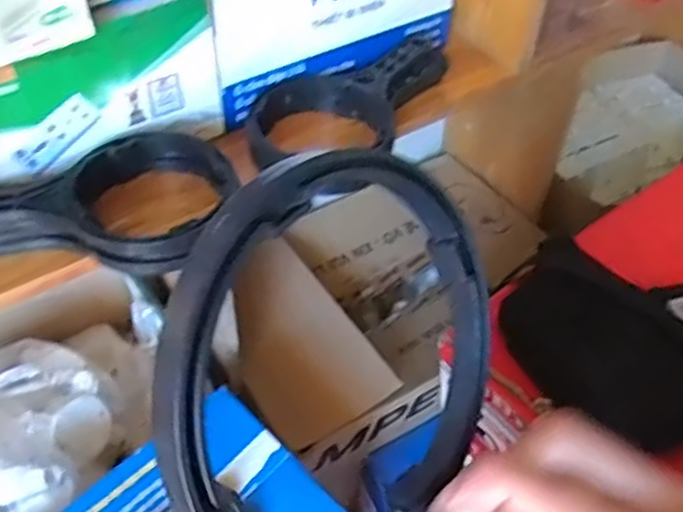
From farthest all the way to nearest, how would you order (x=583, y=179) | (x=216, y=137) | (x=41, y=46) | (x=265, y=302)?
(x=583, y=179)
(x=265, y=302)
(x=216, y=137)
(x=41, y=46)

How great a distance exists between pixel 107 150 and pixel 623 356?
462 millimetres

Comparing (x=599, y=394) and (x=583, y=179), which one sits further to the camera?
(x=583, y=179)

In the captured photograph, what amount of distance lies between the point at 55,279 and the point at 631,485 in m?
0.460

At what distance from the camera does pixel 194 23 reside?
0.576 metres

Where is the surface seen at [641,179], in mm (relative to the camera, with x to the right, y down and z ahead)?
(530, -135, 1219)

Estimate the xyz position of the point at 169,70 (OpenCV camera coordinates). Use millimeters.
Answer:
(-146, -157, 585)

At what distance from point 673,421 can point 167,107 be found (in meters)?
0.497

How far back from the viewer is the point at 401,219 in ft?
3.347

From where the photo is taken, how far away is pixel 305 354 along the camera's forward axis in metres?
0.795

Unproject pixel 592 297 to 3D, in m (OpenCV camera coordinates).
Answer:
(0.217, 0.036, 0.598)

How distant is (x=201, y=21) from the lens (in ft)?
1.895

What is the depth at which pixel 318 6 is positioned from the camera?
0.641 metres

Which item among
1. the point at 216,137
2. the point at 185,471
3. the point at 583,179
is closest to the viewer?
the point at 185,471

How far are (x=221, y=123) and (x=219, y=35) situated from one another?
0.271 feet

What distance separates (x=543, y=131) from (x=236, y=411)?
1.823 ft

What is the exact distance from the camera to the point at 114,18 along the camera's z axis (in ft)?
1.750

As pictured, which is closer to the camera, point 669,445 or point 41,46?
point 41,46

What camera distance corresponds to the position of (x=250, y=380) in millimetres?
787

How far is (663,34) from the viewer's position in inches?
46.98

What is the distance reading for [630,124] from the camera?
1.215m

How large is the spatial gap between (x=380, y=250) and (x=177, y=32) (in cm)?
50.0
